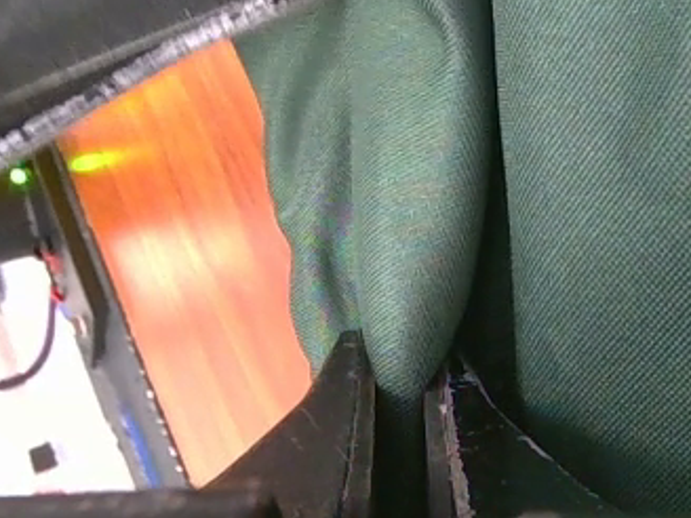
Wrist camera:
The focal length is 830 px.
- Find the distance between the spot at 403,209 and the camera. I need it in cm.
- 11.0 centimeters
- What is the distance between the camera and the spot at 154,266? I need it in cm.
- 33.4 centimeters
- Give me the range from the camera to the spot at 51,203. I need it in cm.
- 45.0 centimeters
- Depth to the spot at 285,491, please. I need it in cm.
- 7.9 centimeters
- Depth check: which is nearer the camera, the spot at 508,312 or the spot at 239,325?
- The spot at 508,312
